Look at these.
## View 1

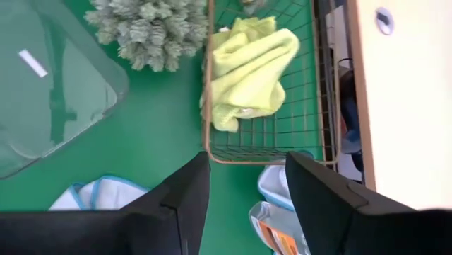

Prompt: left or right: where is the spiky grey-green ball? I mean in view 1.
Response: left

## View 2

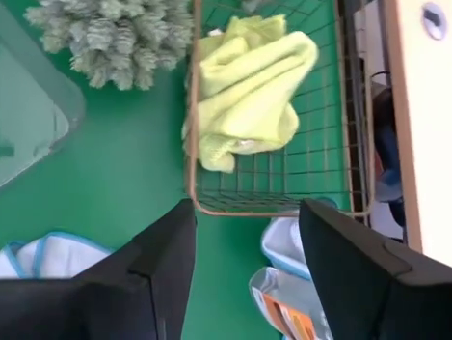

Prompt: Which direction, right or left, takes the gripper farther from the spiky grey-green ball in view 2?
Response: right

